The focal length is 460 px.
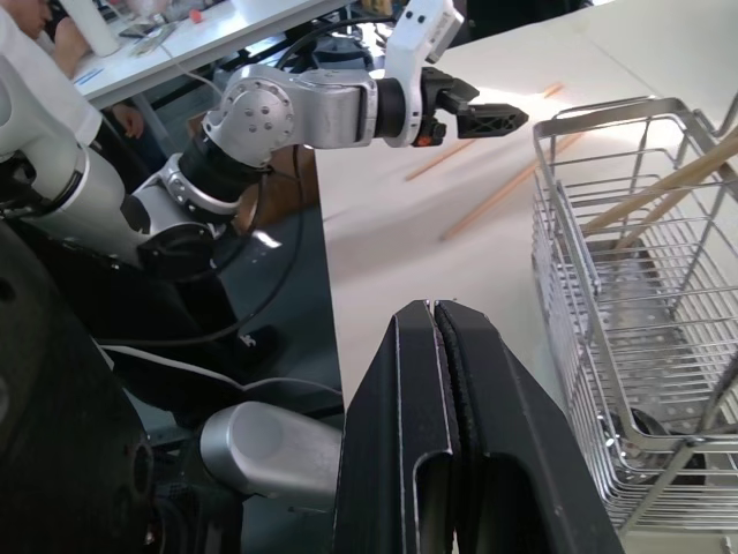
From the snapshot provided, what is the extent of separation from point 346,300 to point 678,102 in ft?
0.92

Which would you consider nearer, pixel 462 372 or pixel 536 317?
pixel 462 372

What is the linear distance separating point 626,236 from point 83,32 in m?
1.35

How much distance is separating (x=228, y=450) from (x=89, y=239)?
0.23 metres

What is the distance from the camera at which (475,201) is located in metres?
0.46

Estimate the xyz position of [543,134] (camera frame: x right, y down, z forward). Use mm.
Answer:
(110, -87, 280)

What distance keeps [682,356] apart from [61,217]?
0.42 metres

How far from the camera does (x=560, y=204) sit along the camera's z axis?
238 millimetres

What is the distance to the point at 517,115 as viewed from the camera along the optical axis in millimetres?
412

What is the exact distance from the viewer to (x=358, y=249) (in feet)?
1.50

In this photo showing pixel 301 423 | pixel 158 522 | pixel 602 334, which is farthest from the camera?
pixel 301 423

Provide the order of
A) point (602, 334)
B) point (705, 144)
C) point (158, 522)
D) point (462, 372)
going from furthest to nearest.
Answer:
1. point (158, 522)
2. point (705, 144)
3. point (602, 334)
4. point (462, 372)

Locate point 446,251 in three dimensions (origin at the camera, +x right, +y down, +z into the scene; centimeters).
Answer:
(7.6, -2.3, 42.3)

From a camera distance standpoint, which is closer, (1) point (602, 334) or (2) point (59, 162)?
(1) point (602, 334)

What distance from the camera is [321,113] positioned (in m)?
0.34

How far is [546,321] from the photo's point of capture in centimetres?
35.1

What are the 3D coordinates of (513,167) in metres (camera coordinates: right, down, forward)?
(0.155, -0.113, 0.476)

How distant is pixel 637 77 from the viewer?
53.5cm

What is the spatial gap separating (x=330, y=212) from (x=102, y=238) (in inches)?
9.37

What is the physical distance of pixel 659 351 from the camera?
1.004 ft

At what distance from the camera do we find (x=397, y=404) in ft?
0.21

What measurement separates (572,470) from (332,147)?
338 mm
